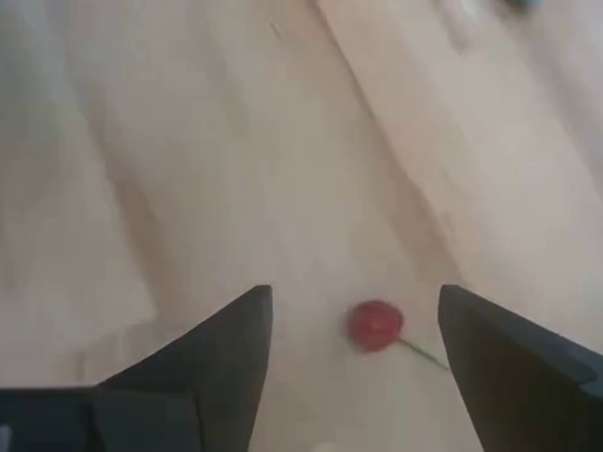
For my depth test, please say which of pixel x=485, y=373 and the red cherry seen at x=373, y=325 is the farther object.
The red cherry seen at x=373, y=325.
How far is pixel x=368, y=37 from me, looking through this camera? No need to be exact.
235 mm.
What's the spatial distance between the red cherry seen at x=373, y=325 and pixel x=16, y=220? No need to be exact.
163 mm.
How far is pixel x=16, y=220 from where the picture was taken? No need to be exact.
183 mm.
